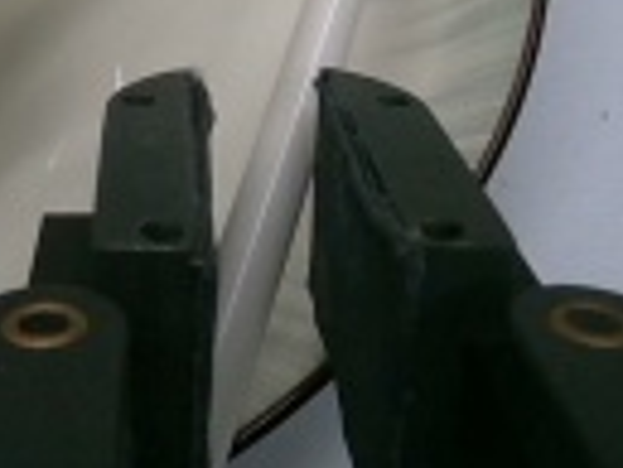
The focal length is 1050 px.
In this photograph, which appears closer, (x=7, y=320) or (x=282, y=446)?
(x=7, y=320)

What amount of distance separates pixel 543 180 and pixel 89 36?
0.219 ft

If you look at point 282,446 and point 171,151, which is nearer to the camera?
point 171,151

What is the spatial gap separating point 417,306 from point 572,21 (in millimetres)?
96

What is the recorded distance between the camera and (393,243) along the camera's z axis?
7.8cm

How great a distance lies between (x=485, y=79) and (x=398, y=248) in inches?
2.03

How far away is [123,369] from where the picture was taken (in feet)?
0.217

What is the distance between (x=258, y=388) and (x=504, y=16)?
2.29 inches

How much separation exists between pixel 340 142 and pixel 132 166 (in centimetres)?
1.9

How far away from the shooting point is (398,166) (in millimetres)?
86

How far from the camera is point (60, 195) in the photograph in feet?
0.456

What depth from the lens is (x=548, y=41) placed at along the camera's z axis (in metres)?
0.159

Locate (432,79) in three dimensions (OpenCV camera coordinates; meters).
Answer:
(0.014, -0.019, 0.132)

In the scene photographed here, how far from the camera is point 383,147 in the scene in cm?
8.9

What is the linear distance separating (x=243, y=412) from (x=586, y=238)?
7.2cm

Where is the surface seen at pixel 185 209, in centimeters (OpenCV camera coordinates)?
(-1.0, -0.2, 8.0)

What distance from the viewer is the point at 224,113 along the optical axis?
5.46 inches

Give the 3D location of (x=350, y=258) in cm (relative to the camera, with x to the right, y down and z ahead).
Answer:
(0.3, 0.2, 8.8)

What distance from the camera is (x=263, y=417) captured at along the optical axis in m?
0.089

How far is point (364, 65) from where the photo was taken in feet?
0.460
